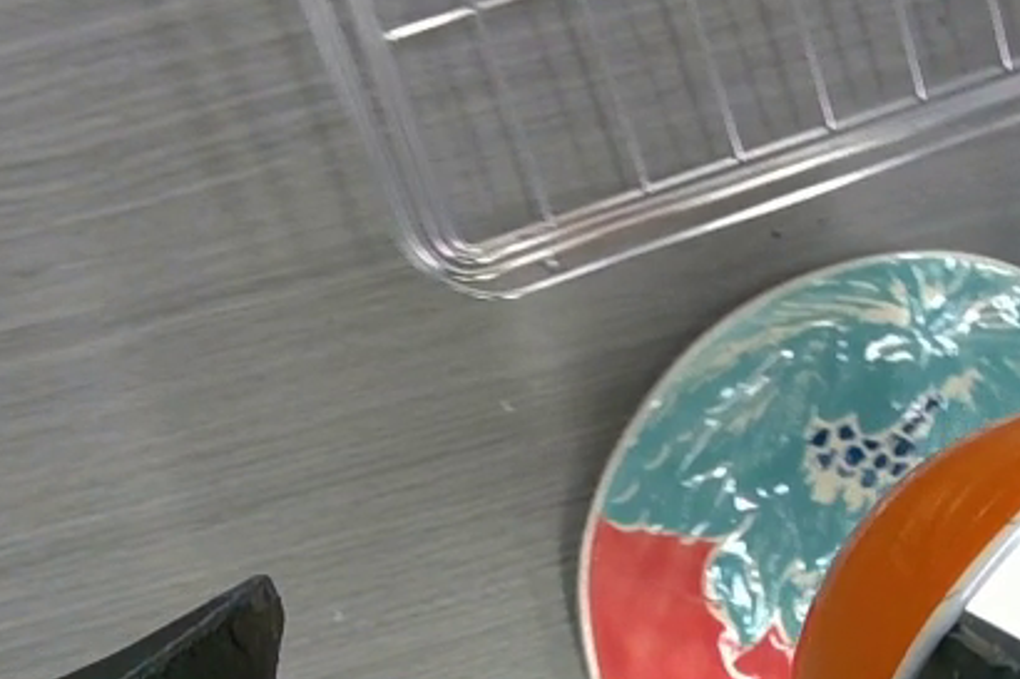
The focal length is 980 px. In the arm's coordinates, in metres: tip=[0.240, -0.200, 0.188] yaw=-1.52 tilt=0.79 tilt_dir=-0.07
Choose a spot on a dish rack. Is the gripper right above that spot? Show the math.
Dish rack: pixel (807, 160)
Going straight down, the gripper lands at: (525, 488)
Offset right in the image ≈ 0.091 m
Offset up in the image ≈ 0.108 m
Image right, in the arm's axes = (cos(yaw), sin(yaw)) = (cos(-1.52), sin(-1.52)) = (0.051, -0.999)
Image up, in the arm's axes = (-sin(yaw), cos(yaw)) = (0.999, 0.051)
Move = offset right × image right + offset up × image up = 0.091 × (0.051, -0.999) + 0.108 × (0.999, 0.051) = (0.113, -0.085) m
Target = tip + move = (0.240, -0.200) + (0.113, -0.085) = (0.353, -0.285) m
Length of the move = √(0.113² + (-0.085)²) = 0.141 m
Lined up (within 0.02 m)? 0.141 ≥ 0.02, so no
